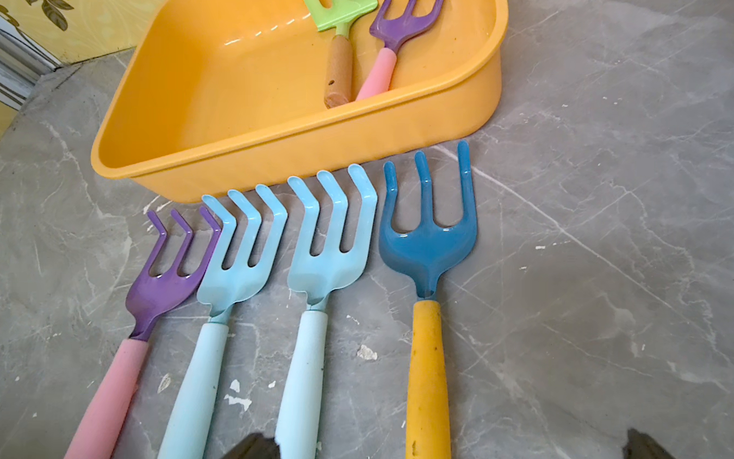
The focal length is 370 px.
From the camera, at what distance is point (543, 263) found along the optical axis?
21.8 cm

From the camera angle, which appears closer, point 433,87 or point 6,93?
point 433,87

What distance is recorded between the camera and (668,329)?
17.2 centimetres

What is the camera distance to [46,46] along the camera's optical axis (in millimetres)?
693

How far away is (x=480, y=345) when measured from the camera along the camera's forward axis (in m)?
0.214

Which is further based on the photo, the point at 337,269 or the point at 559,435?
the point at 337,269

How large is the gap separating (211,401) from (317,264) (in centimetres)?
11.0

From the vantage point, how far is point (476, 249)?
242 mm

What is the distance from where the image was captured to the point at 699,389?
0.155 meters

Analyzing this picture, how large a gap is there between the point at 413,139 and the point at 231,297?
0.181m

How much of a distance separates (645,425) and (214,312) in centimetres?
29.1

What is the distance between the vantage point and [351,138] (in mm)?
277

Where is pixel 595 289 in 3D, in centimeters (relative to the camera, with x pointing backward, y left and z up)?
(-19.7, -13.6, -3.3)

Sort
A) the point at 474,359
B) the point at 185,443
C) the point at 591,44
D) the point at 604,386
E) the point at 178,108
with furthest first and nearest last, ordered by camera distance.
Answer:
the point at 178,108 → the point at 591,44 → the point at 185,443 → the point at 474,359 → the point at 604,386

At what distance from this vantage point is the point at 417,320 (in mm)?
221

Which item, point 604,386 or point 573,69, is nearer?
point 604,386

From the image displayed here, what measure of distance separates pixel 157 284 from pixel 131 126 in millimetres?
138

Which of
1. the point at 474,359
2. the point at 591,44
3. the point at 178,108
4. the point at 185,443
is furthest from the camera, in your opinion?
the point at 178,108

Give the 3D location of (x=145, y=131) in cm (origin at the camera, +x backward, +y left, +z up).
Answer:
(-39.1, 20.0, 8.4)

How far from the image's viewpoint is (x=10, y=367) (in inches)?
15.44

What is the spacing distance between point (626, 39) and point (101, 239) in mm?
516

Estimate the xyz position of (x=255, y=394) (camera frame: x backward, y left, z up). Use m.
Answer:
(-0.269, 0.074, -0.107)

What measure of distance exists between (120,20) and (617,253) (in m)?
0.719
